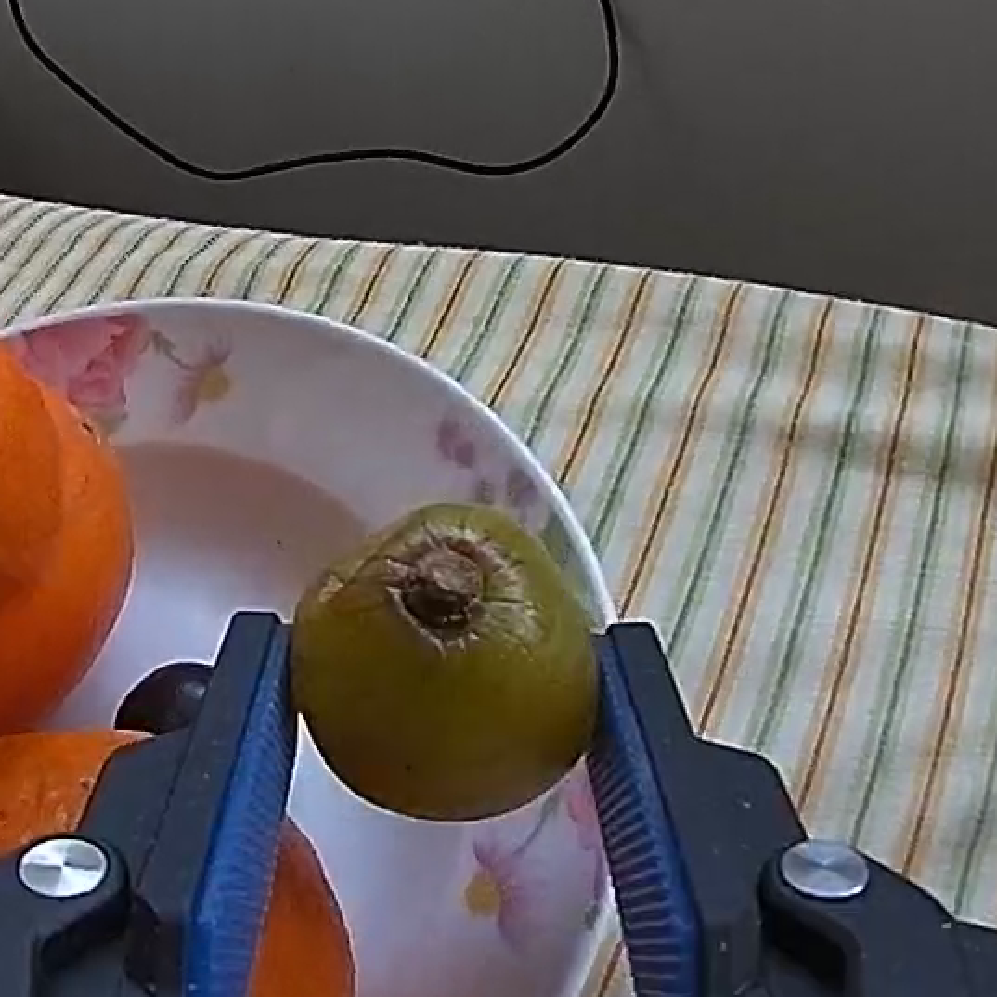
[INFO] the green fruit est. width: 0.031 metres
[INFO] the green fruit depth value: 0.103 metres
